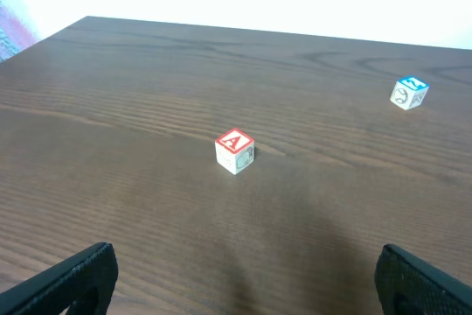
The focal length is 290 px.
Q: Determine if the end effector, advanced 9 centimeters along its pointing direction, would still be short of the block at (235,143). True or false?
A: true
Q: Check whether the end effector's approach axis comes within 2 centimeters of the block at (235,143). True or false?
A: false
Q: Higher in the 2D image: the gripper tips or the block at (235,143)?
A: the block at (235,143)
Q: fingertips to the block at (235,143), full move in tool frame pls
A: 0.9 centimeters left, then 4.1 centimeters down, then 19.5 centimeters forward
